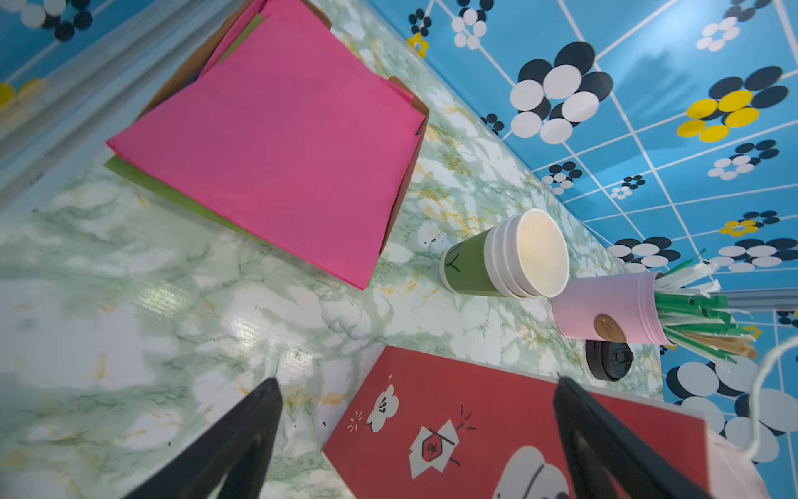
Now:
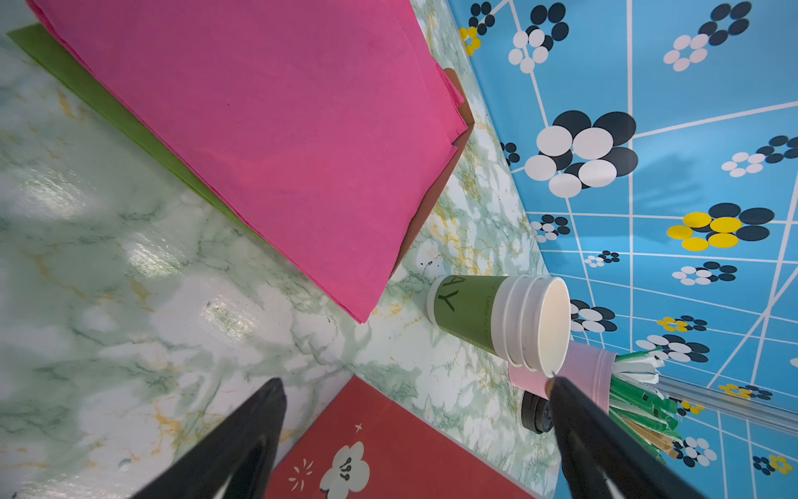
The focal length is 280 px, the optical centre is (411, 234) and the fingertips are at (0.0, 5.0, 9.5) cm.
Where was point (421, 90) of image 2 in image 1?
[372, 102]
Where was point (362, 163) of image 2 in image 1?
[333, 172]
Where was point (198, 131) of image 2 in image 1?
[208, 184]
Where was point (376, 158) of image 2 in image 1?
[345, 166]
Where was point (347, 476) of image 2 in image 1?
[384, 409]
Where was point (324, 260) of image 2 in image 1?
[317, 248]
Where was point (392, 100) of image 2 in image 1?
[347, 119]
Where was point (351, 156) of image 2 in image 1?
[322, 170]
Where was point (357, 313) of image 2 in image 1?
[357, 282]
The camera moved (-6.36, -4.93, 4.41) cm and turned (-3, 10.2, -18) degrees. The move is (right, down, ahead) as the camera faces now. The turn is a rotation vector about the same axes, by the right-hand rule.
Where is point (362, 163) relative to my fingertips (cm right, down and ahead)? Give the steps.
Same point in image 1: (333, 172)
Lens distortion: small
With the camera's turn undone = (333, 172) rotated by (3, -10.2, 18) degrees = (303, 121)
Shift in x = 303 - 362 = -59 px
Pixels from centre = 303 - 411 = -108 px
Depth = (focal length * move right - pixels from centre * move ahead) / shift = (280 * (-6.36) - (-108) * 4.41) / (-59) = (-1780.8 - (-476.28)) / (-59) = -1304.52 / (-59) = 22.1 cm
Right of the camera ≈ -3.9 cm
Down from the camera ≈ -5.2 cm
From the fingertips = (right, down, depth) - fingertips = (-3.9, -5.2, 22.1) - (0.0, 5.0, 9.5) = (-3.9, -10.2, 12.6) cm
If I closed now, would that point be between the fingertips? no
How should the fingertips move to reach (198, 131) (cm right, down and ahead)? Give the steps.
Same point in image 1: (208, 184)
Lens distortion: small
With the camera's turn undone = (208, 184) rotated by (3, -10.2, 18) degrees = (150, 79)
Shift in y = 79 - 131 = -52 px
Pixels from centre = 79 - 234 = -155 px
Depth = (focal length * move down - pixels from centre * move ahead) / shift = (280 * (-4.93) - (-155) * 4.41) / (-52) = (-1380.4 - (-683.55)) / (-52) = -696.85 / (-52) = 13.4 cm
Right of the camera ≈ -10.3 cm
Down from the camera ≈ -4.6 cm
From the fingertips = (right, down, depth) - fingertips = (-10.3, -4.6, 13.4) - (0.0, 5.0, 9.5) = (-10.3, -9.6, 3.9) cm
If I closed now, would that point be between the fingertips? no
